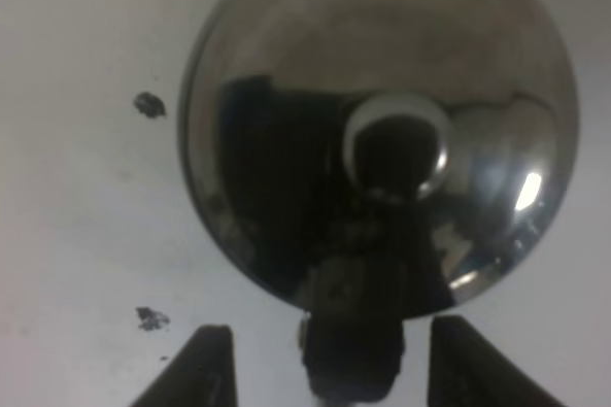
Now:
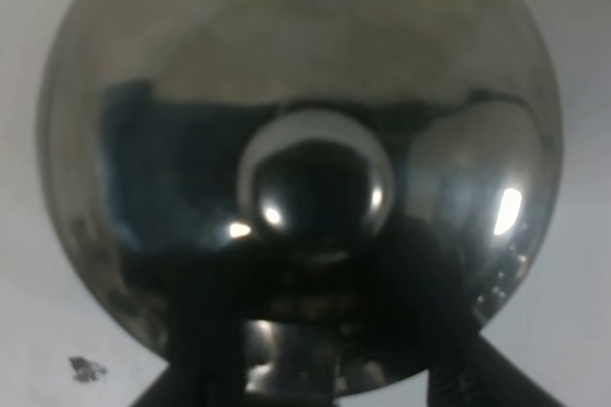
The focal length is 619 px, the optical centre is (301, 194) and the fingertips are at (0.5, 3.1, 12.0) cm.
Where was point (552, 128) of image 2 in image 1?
[570, 128]
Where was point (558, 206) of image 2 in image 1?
[569, 192]
